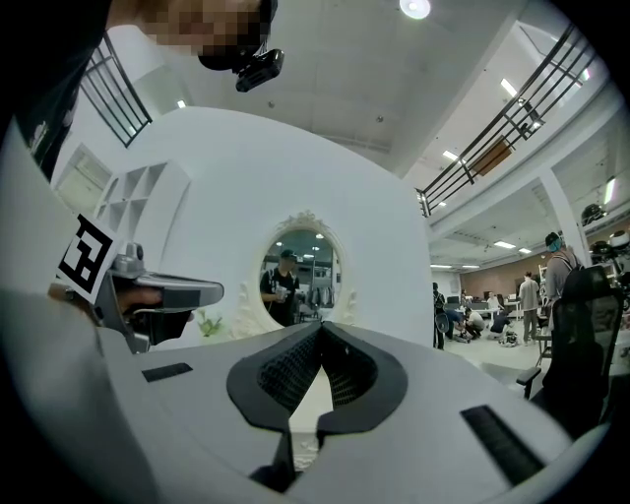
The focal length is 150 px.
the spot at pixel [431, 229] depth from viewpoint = 273.8 cm.
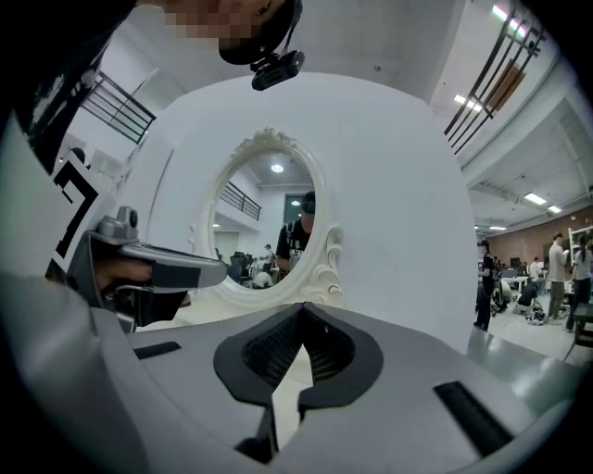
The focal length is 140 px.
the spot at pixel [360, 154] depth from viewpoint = 44.4 cm.
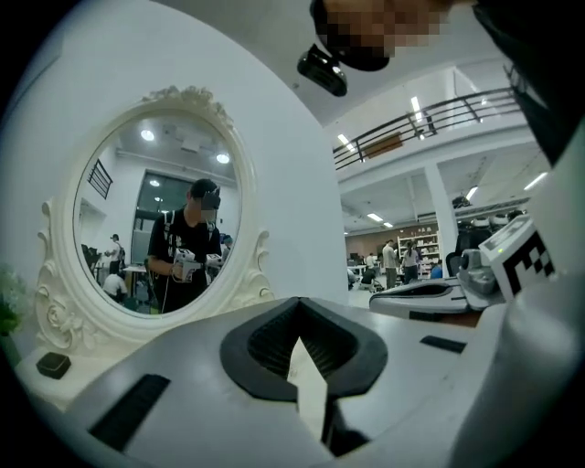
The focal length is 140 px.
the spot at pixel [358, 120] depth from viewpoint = 329.1 cm.
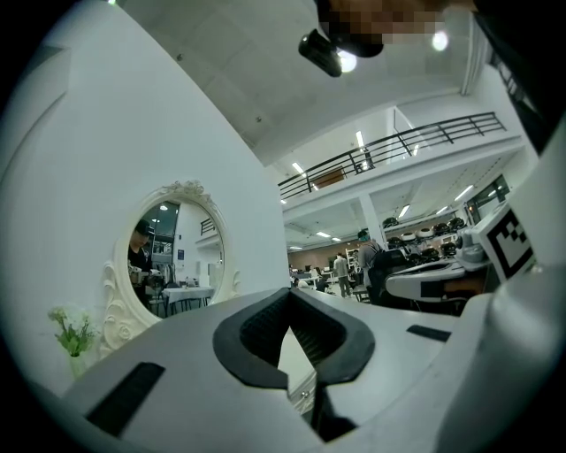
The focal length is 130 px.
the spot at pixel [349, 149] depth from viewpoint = 437.9 cm.
